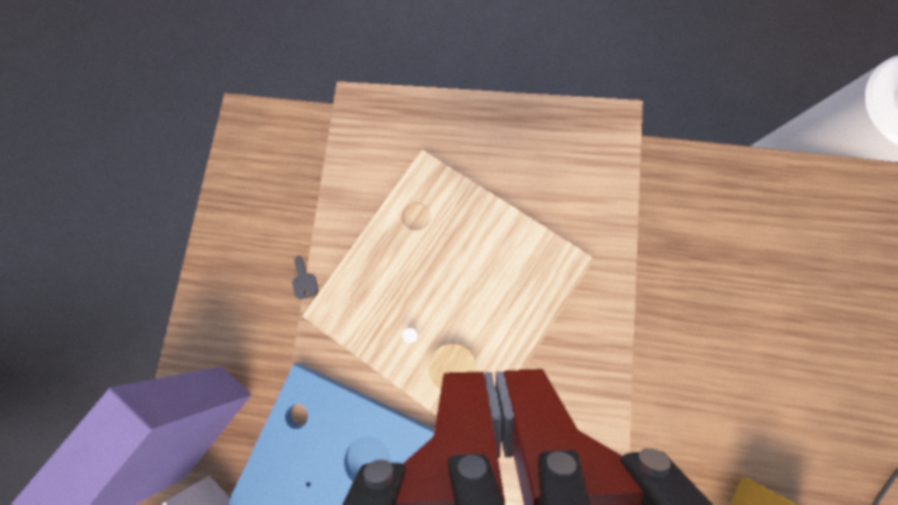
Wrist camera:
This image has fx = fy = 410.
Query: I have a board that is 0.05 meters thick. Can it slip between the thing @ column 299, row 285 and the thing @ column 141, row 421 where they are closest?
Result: Yep.
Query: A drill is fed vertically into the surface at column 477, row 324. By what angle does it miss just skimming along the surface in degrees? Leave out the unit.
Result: 90
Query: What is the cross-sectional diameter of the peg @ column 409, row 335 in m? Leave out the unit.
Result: 0.01
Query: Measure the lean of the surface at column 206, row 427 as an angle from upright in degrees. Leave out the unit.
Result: 0
